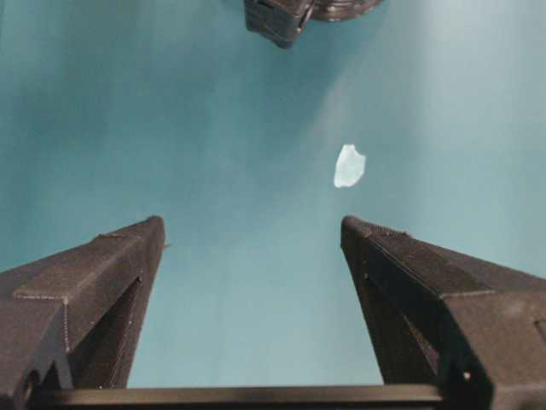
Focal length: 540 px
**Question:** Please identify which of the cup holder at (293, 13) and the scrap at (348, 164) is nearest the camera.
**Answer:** cup holder

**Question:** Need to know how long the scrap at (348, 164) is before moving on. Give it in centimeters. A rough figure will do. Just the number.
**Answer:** 2

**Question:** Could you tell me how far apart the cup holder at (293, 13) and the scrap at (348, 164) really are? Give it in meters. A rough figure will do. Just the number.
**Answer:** 0.08

